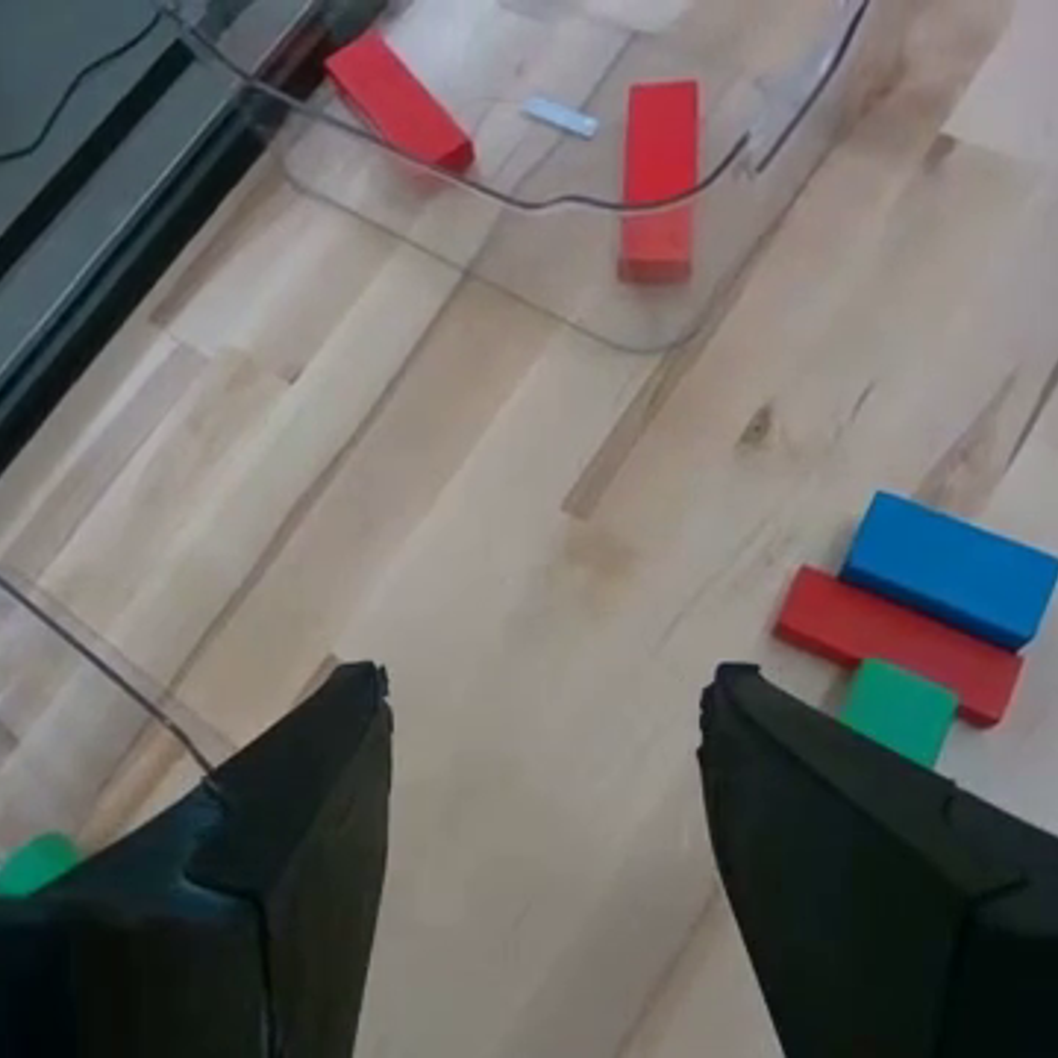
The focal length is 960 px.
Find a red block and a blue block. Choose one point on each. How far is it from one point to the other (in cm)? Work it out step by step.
Red block: at (841, 621), depth ≈ 31.8 cm
Blue block: at (971, 577), depth ≈ 30.2 cm
Offset across the image ≈ 3.8 cm
Depth offset = 31.8 - 30.2 = 1.6 cm
Distance = √(offset across the image² + depth offset²) = √(3.8² + 1.6²) = 4.1 cm
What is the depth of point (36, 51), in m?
1.805
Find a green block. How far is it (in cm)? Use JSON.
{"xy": [900, 706], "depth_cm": 29.3}
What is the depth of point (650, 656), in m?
0.343
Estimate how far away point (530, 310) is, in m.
0.402
